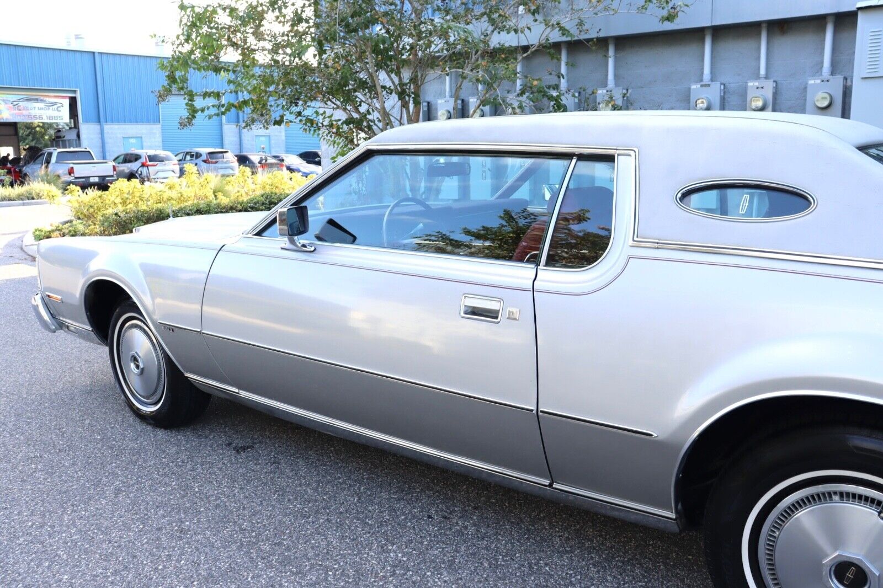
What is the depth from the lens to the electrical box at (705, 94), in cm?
782.8
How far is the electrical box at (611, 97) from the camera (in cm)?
835.9
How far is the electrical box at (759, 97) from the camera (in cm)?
750.4
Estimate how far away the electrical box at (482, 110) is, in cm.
916.4
